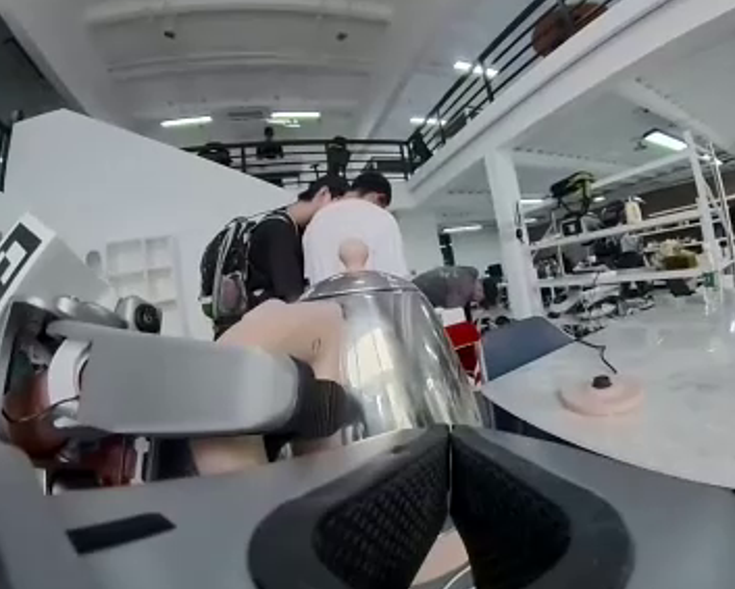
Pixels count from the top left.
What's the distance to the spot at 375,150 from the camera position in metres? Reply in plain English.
Close to 5.64 m.

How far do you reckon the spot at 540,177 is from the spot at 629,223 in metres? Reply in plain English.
roughly 2.85 m

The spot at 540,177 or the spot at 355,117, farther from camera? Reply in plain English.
I'd go with the spot at 355,117.

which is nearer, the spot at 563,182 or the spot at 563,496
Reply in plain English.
That's the spot at 563,496.

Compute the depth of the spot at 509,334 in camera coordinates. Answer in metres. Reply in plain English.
I'd estimate 0.97 m.

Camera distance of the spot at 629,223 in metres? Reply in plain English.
The camera is 1.86 m from the spot at 629,223.

